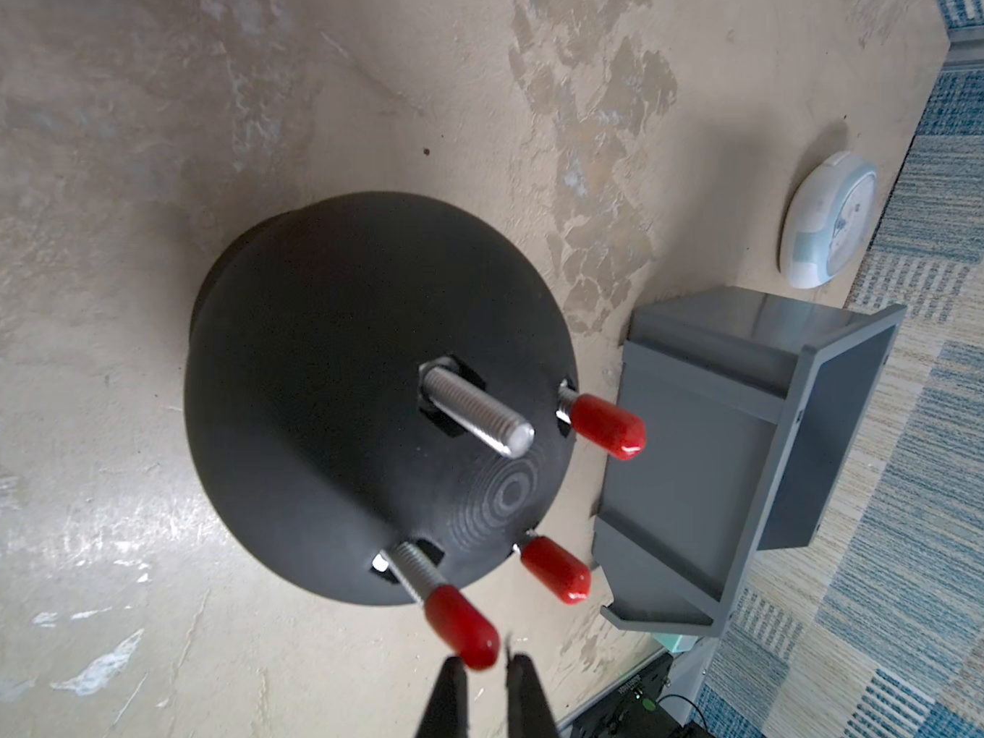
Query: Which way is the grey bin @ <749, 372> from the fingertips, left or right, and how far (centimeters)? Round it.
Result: 14 cm to the right
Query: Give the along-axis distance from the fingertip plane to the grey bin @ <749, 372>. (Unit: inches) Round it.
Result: 7 in
